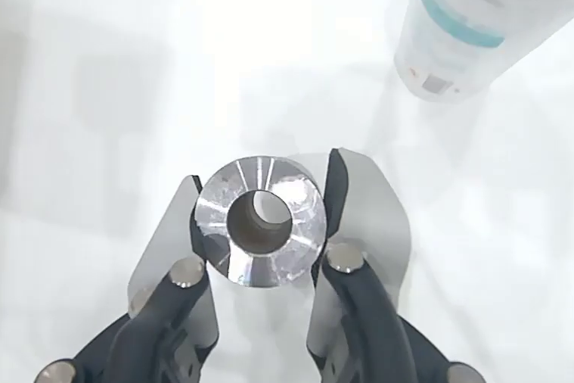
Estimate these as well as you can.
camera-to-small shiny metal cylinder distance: 9.8 centimetres.
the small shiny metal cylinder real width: 3.5 centimetres.
